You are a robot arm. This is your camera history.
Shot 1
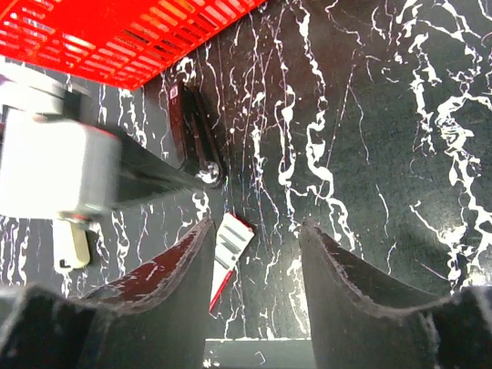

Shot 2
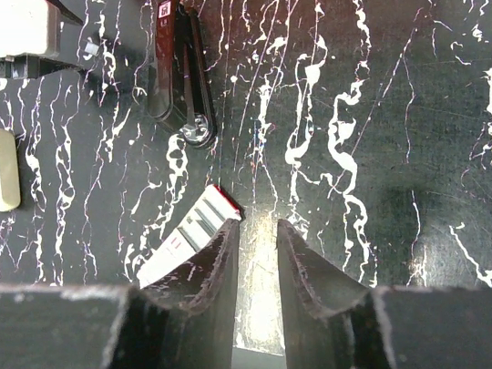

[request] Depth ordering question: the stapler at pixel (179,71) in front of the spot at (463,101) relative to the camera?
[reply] No
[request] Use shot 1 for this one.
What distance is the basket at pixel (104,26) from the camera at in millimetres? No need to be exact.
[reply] 422 mm
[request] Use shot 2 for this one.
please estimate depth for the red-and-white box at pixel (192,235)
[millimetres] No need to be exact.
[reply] 349 mm
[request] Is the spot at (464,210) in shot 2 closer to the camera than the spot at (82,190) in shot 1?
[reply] No
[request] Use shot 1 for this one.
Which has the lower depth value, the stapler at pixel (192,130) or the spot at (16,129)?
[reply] The spot at (16,129)
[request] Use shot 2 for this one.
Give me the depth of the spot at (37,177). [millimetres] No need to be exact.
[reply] 457 mm
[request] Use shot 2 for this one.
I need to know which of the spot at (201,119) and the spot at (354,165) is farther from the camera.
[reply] The spot at (201,119)
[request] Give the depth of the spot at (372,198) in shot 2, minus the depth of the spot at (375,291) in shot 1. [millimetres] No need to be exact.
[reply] 219 mm
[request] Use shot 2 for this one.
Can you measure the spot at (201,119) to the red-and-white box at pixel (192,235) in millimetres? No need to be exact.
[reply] 113 mm
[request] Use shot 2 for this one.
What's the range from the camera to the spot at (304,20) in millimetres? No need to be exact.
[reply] 332 mm
